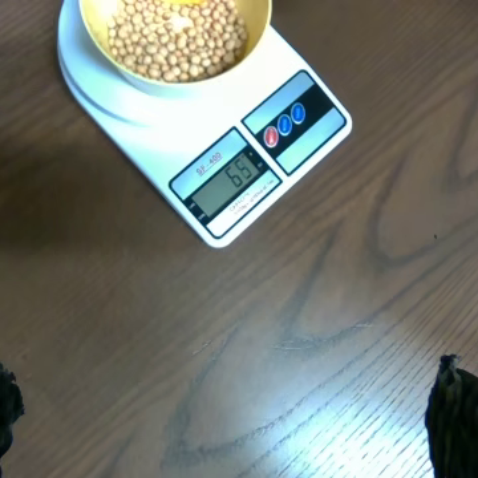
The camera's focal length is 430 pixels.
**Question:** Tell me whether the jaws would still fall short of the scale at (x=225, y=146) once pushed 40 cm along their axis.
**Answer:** No.

